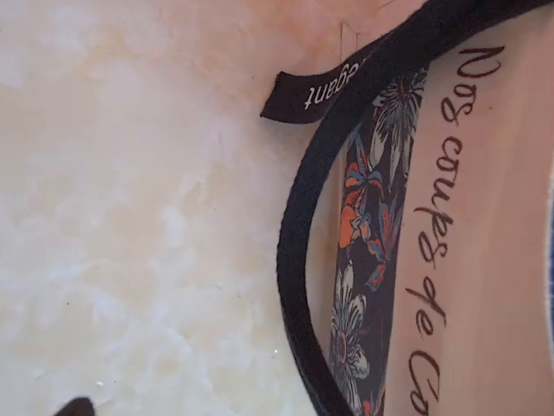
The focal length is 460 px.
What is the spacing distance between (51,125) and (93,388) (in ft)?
0.477

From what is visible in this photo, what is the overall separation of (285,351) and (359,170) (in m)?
0.130

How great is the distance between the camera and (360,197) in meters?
0.269

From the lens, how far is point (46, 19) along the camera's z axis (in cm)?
28.7

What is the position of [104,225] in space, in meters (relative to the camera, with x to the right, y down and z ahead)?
(-0.103, 0.008, 0.293)

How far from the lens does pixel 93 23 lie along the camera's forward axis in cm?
29.5

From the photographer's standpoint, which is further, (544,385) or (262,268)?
(262,268)

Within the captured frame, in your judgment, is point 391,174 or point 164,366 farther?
point 164,366

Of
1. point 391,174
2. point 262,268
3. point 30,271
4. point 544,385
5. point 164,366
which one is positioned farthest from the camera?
point 262,268

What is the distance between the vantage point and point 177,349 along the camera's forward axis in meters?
0.304

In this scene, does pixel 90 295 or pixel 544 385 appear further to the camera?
pixel 90 295

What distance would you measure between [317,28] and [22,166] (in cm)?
21.8

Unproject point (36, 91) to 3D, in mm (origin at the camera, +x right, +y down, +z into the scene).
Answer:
(-141, -66, 284)

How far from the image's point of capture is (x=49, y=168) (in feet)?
0.935

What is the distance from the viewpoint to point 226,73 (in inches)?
12.68

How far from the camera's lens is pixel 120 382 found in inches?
11.54

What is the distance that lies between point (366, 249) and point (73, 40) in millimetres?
215

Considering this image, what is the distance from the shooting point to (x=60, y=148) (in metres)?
0.287

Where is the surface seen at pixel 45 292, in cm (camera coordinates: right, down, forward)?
(-12.9, 4.3, 28.2)

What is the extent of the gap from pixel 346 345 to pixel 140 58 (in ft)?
0.695

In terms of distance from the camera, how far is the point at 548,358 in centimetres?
10.3

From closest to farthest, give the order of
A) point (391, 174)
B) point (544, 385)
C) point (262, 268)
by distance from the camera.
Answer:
point (544, 385), point (391, 174), point (262, 268)
